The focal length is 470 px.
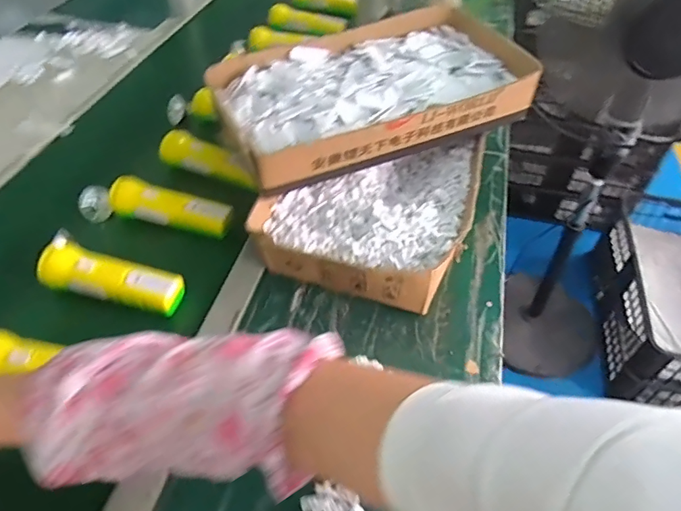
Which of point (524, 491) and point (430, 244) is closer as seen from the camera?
point (524, 491)

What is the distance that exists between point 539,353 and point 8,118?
1.357 metres

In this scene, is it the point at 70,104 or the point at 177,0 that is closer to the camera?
the point at 70,104

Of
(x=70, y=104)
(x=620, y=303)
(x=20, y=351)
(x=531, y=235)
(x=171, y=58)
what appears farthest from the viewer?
(x=531, y=235)

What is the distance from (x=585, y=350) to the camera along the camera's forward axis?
133.8cm

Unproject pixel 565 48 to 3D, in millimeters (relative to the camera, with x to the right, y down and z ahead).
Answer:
(610, -560, 1282)

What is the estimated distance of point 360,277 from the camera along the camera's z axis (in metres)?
0.536

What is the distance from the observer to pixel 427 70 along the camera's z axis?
27.39 inches

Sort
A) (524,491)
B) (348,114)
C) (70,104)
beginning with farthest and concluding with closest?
(70,104) → (348,114) → (524,491)

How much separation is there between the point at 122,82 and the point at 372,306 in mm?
707

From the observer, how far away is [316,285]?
0.586m

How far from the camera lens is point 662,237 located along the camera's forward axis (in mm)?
1480

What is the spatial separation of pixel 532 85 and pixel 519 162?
3.549 ft

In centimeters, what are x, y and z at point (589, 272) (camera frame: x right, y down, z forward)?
(82.7, 5.7, 156.8)

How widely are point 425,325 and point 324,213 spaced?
0.189 m

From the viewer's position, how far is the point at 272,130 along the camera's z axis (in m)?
0.584

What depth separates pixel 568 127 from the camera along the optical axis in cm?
97.0

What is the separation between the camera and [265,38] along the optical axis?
99.0cm

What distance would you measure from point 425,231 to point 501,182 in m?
0.232

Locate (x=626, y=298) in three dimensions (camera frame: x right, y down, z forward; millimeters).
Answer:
(785, 117, 1299)

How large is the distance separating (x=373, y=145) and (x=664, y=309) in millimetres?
1206

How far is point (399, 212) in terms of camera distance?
0.589 metres

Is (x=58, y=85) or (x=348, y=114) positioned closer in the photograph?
(x=348, y=114)
